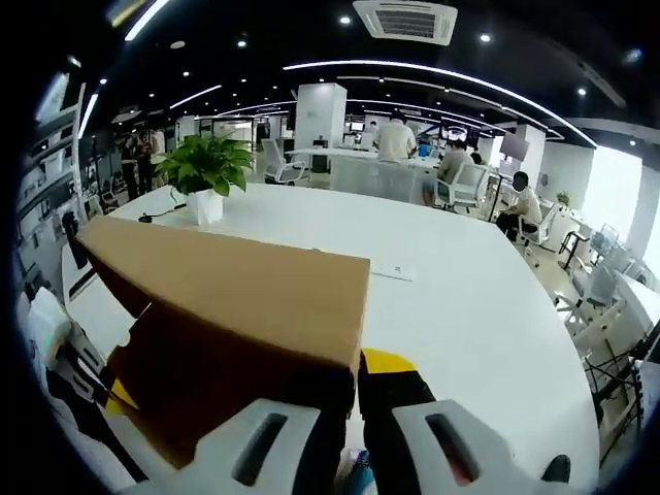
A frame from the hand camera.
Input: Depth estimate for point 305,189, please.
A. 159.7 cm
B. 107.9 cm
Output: B.
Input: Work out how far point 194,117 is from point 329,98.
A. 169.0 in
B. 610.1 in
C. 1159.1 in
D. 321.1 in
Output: A.
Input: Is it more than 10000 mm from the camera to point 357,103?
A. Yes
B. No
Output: B.
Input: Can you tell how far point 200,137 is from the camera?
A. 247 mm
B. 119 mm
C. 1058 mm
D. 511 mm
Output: D.
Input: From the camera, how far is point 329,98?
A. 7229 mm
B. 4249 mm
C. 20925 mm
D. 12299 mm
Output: B.
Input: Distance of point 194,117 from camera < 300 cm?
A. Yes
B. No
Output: B.
